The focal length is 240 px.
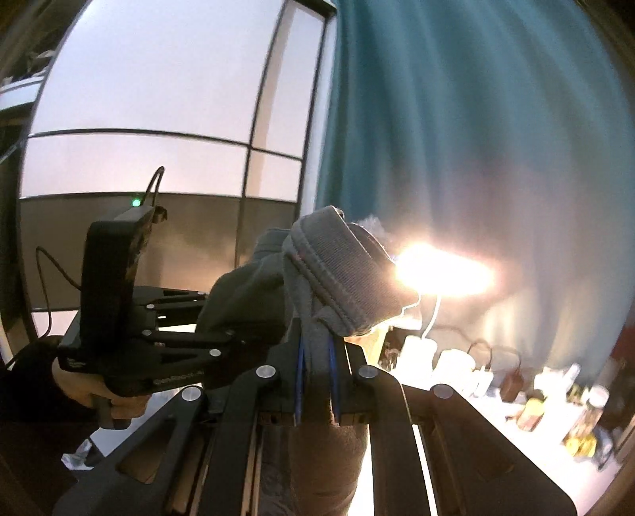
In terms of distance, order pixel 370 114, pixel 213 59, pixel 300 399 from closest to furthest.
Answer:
pixel 300 399, pixel 213 59, pixel 370 114

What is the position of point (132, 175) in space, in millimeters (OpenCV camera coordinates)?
(-370, -169, 373)

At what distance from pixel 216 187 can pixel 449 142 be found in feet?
1.830

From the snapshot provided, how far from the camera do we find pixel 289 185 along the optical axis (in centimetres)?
67.4

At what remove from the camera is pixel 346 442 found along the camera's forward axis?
0.084m

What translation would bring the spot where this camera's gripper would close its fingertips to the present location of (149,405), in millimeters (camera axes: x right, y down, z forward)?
(-159, 103, 33)

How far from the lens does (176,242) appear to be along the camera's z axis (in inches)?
18.58

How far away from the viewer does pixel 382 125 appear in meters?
0.614

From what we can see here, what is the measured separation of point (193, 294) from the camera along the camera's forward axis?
0.219 meters

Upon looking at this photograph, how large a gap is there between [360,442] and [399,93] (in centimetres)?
72.2

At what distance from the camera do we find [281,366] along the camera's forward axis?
8.4cm

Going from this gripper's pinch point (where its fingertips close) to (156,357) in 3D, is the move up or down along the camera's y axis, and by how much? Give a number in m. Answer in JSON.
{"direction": "down", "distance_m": 0.027}

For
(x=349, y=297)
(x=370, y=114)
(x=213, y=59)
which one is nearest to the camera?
(x=349, y=297)

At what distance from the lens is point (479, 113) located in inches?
15.38

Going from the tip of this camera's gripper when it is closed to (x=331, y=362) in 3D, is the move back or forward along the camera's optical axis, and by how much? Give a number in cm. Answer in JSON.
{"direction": "back", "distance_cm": 4.2}

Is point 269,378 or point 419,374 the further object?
point 419,374

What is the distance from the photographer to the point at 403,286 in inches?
4.40

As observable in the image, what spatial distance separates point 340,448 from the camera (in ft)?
0.271

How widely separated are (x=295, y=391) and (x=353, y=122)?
0.766 metres

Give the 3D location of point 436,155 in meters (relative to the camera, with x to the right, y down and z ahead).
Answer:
(0.293, -0.250, 0.507)

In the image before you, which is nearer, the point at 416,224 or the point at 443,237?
the point at 443,237

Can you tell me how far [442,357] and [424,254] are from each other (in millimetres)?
274

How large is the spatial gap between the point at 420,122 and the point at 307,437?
65.8 centimetres

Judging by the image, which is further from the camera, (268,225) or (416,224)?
(268,225)

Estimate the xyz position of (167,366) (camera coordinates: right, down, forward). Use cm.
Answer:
(-9.4, 6.8, 12.4)

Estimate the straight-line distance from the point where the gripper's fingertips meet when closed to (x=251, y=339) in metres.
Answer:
0.071
